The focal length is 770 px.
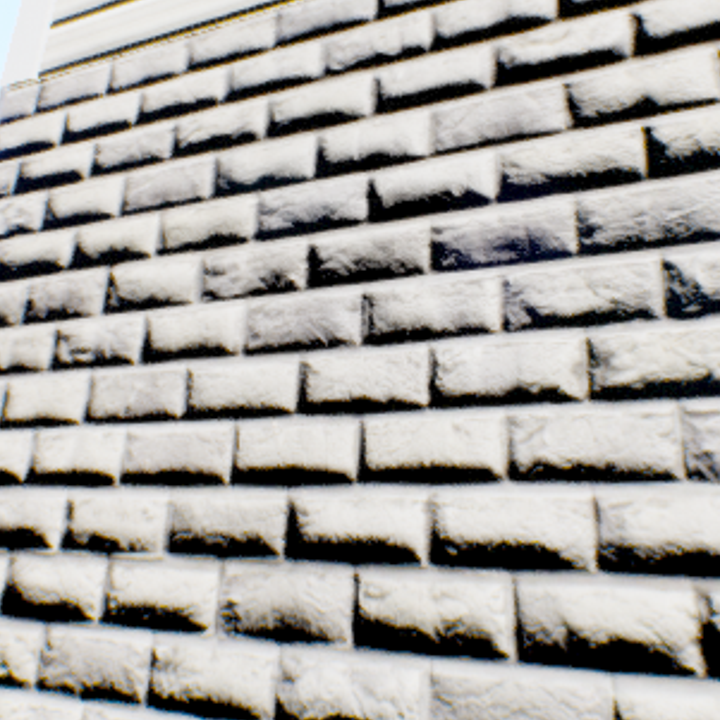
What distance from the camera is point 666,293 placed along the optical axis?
116 cm

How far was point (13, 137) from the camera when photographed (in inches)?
79.0

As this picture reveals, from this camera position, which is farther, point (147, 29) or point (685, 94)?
point (147, 29)

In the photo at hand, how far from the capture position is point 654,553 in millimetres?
1103

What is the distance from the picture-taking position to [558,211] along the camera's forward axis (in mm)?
1260

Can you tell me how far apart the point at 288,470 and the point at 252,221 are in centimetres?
51

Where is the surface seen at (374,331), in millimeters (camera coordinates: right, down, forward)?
(27, -60, 1376)

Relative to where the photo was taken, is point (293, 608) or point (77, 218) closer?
point (293, 608)

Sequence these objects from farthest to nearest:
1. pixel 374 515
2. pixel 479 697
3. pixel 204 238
1. pixel 204 238
2. pixel 374 515
3. pixel 479 697

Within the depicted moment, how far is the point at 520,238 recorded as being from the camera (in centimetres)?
128

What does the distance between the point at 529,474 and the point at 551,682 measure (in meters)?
0.27

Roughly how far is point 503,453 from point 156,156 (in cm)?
106

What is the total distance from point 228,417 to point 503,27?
0.91m

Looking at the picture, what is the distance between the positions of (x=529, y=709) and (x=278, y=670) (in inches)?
15.9

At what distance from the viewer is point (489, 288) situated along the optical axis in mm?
1291

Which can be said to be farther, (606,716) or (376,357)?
(376,357)

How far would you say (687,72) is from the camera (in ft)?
3.94

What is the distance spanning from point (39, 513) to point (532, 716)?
1.03 meters

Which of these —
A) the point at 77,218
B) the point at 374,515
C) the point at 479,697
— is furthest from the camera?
the point at 77,218

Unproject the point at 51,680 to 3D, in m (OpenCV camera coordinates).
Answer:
(-0.55, 0.56, 1.53)

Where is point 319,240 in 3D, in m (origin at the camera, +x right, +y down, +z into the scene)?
(-0.08, -0.24, 1.47)

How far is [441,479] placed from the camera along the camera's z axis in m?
1.27

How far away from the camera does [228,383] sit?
1498 millimetres
